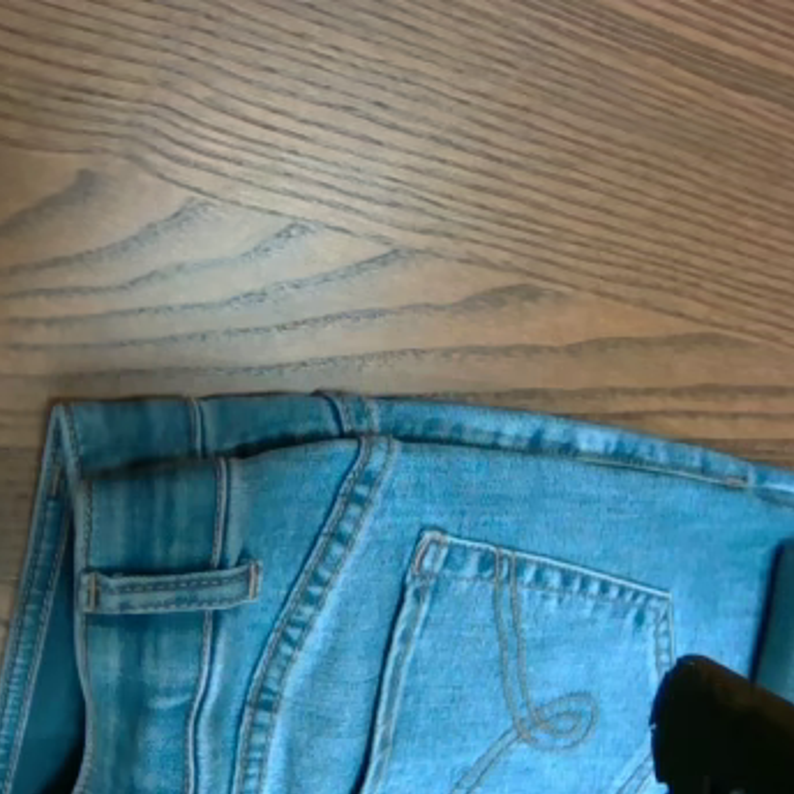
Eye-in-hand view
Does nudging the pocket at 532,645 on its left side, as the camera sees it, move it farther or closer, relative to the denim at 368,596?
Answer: farther
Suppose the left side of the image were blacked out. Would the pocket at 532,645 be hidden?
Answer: no
